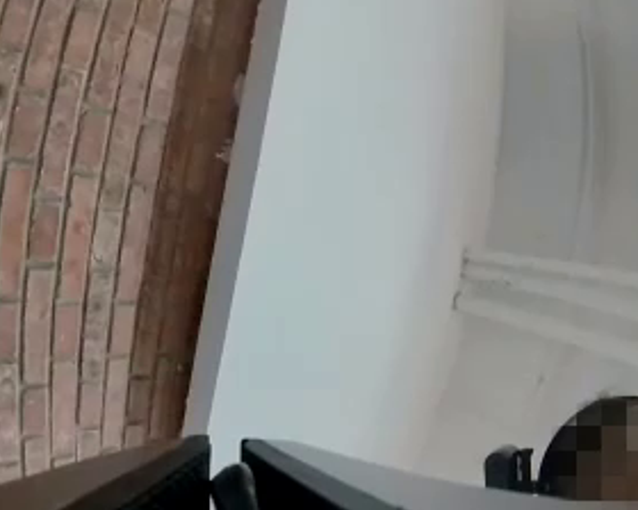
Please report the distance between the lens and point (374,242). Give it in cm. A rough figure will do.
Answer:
Point (374,242) sits about 101 cm away.
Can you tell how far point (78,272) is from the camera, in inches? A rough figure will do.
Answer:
The depth is 21 in.
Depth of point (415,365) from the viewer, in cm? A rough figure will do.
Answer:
I'd estimate 146 cm.
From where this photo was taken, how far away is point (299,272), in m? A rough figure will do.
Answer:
The camera is 0.78 m from point (299,272).
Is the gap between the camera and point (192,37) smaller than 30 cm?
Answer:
No.
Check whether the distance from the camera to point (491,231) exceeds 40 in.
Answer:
Yes.
